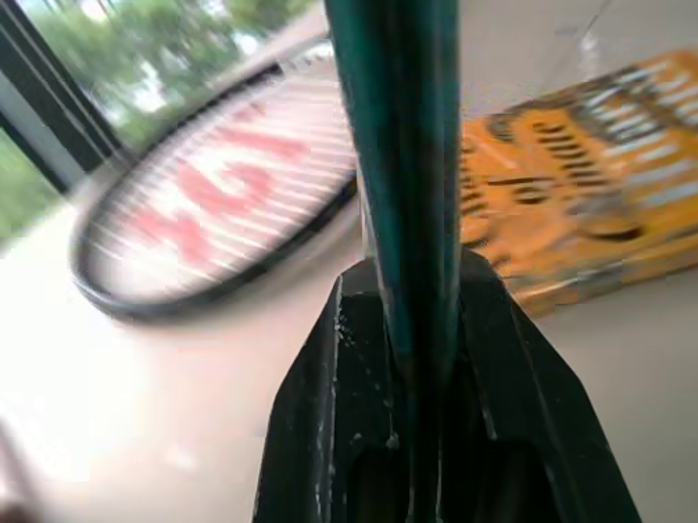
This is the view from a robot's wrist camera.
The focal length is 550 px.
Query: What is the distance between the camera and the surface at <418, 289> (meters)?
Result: 0.06 meters
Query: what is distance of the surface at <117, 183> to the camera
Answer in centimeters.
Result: 44 centimeters
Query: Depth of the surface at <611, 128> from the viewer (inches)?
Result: 12 inches
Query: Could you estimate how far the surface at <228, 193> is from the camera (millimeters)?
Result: 398 millimeters
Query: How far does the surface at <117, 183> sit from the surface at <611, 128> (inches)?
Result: 14 inches
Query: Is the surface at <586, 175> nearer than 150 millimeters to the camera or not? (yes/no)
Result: no
